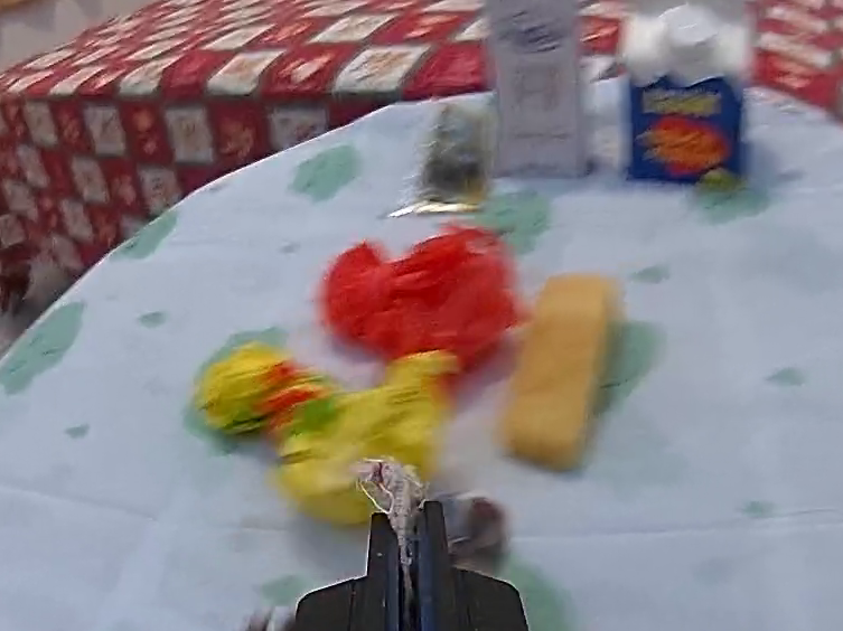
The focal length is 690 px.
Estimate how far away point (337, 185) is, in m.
0.408
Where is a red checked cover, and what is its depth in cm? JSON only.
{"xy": [89, 139], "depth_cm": 96.0}
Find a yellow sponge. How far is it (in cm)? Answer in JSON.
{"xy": [561, 361], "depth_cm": 23.8}
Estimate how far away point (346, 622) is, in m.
0.087
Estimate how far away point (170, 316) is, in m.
0.330
